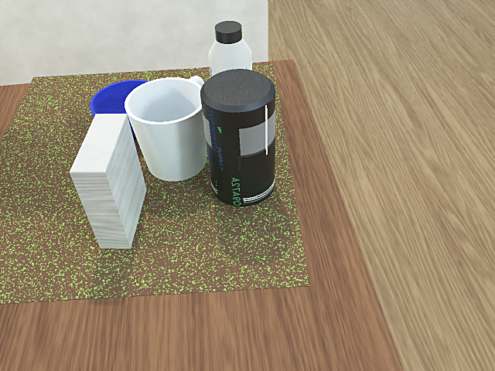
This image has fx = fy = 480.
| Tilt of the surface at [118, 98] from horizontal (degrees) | 66° |
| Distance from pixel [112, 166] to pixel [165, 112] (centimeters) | 14.8cm |
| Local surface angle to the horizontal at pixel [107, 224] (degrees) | 90° |
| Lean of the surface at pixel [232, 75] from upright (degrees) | 90° |
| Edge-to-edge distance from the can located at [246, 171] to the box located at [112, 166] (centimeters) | 6.8cm |
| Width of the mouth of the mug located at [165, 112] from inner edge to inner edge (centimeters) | 7.4cm |
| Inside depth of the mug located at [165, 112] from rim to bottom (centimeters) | 7.4cm |
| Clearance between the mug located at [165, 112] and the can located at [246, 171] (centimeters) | 1.2cm |
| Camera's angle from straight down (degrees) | 46° |
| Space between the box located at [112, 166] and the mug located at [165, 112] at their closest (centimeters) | 1.2cm |
